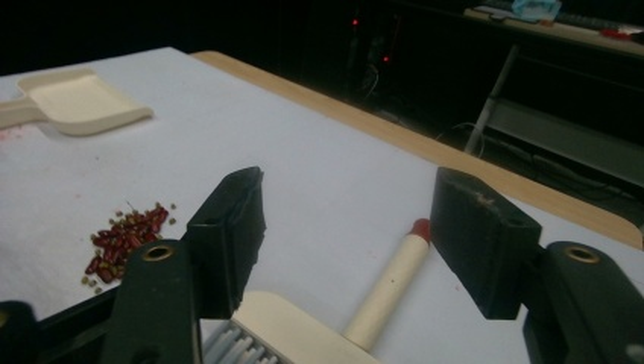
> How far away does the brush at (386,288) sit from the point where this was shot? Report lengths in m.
About 0.258 meters.
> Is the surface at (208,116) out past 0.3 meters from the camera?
Yes.
